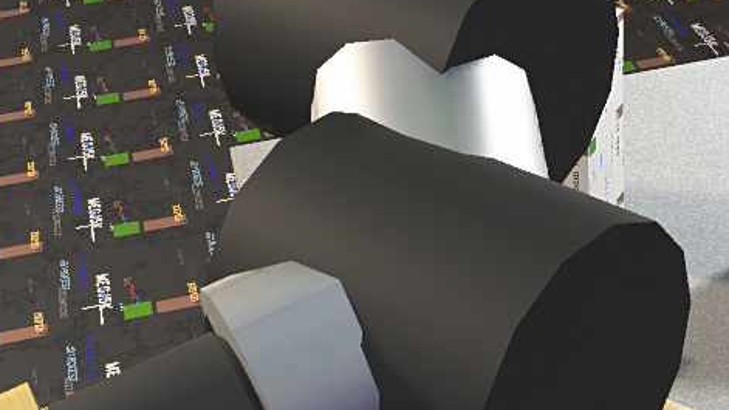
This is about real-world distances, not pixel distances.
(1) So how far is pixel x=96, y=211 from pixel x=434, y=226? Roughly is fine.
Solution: roughly 2.13 m
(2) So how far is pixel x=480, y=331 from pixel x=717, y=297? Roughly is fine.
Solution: roughly 0.58 m
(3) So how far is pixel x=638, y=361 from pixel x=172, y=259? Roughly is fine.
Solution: roughly 1.95 m
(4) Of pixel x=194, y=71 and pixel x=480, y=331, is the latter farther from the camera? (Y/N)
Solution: N
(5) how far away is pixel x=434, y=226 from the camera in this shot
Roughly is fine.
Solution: roughly 0.46 m
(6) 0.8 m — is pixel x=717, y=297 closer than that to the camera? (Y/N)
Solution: N
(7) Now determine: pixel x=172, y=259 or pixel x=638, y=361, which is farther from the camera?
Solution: pixel x=172, y=259
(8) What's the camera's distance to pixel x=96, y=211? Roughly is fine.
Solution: roughly 2.54 m
